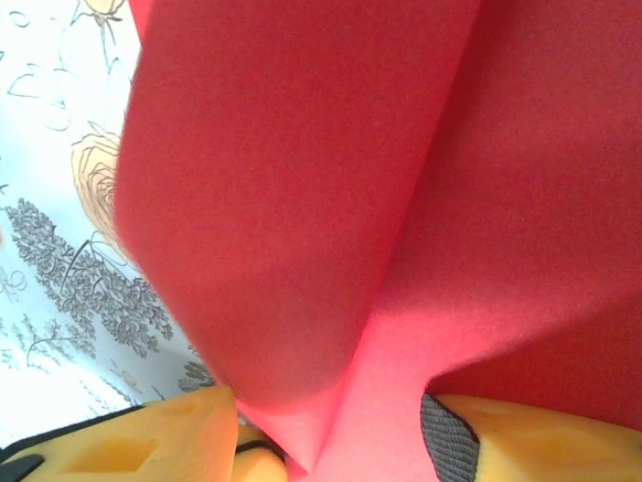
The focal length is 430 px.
Query: Compared with the surface at x=97, y=290, is the paper at x=344, y=173 closer to the camera? (yes/no)
Result: Yes
Query: What distance separates the surface at x=592, y=422 from the camera? Roughly is fine.
Result: Approx. 69 mm
Query: Say whether the surface at x=93, y=400 is located less than 500 mm from the camera that shot this. (yes/no)
Result: Yes
Query: From the camera, how far is the surface at x=336, y=126? Roughly is fine.
Result: Approx. 68 mm
Query: Taking depth into account, what's the distance between the paper at x=344, y=173 and the surface at x=452, y=312? Roughly is fine.
Result: Approx. 31 mm
Query: Report the depth value at the surface at x=452, y=312. Roughly is fine.
Result: Approx. 76 mm
Query: What depth would a depth sensor at the camera report for the surface at x=276, y=264? Roughly is fine.
Result: Approx. 85 mm
Query: How far does the surface at x=216, y=30 lie from the point of view of this shot? Roughly is fine.
Result: Approx. 70 mm
